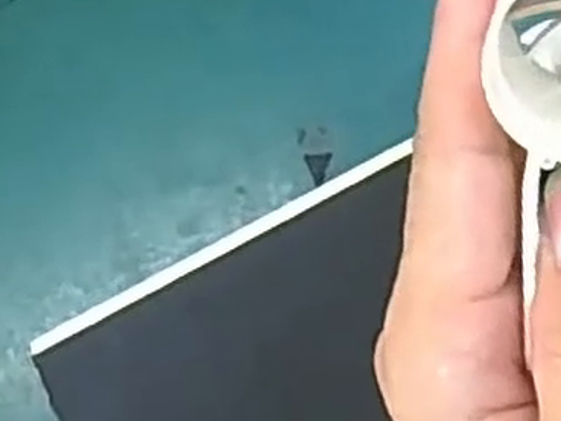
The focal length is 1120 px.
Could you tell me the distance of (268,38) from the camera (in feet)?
1.208

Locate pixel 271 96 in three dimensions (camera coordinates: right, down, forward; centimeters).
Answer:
(-0.3, -3.7, 36.9)

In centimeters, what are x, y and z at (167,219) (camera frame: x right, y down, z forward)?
(-3.8, 0.3, 37.8)

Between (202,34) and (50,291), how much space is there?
0.336 feet

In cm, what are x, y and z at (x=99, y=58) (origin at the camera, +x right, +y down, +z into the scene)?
(-6.1, -5.1, 38.0)

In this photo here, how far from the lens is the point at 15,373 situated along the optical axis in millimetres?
392

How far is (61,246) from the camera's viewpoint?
0.386m

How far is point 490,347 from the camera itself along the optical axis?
20.6cm

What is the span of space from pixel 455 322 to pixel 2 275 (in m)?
0.227

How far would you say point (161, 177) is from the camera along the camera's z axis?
1.238 feet

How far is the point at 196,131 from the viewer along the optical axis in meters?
0.374

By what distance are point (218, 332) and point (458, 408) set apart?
0.553 feet

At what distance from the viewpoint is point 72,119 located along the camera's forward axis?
0.383 m

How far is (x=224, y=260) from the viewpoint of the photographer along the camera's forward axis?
1.193ft

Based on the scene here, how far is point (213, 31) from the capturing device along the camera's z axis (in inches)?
14.60

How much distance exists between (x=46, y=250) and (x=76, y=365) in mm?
41
